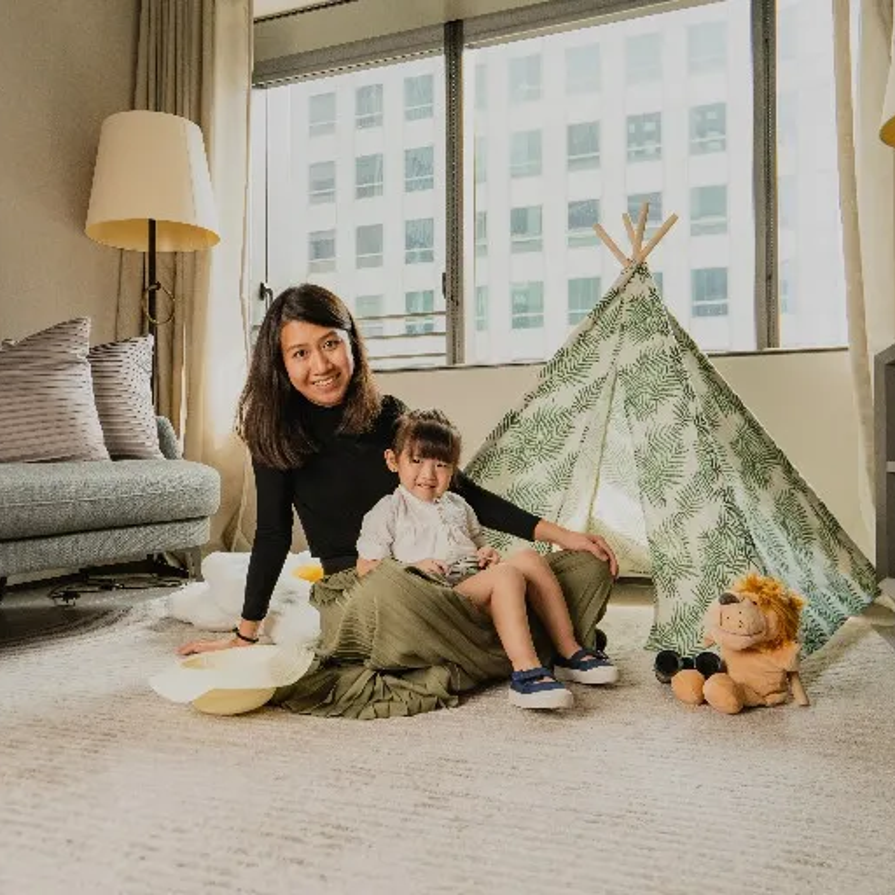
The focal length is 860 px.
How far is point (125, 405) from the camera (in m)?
2.611
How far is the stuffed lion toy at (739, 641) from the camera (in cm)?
143.9
